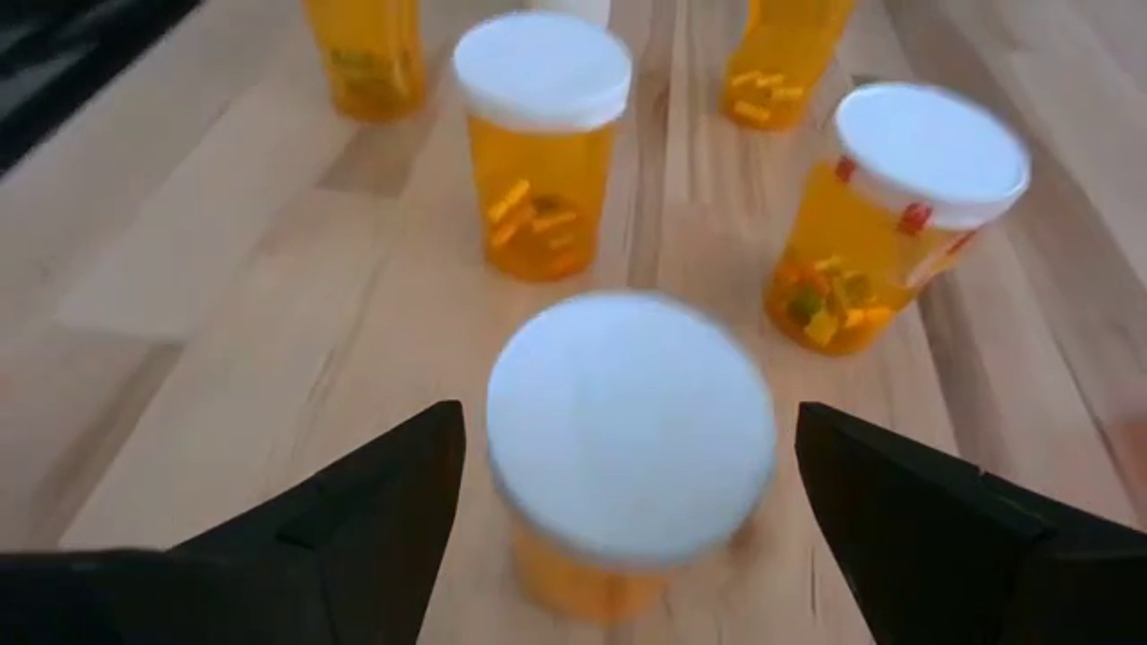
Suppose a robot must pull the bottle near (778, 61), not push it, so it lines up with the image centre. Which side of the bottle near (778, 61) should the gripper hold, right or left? Left.
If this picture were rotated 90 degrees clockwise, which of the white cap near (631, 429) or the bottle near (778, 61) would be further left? The white cap.
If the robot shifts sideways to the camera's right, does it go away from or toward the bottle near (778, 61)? Toward.
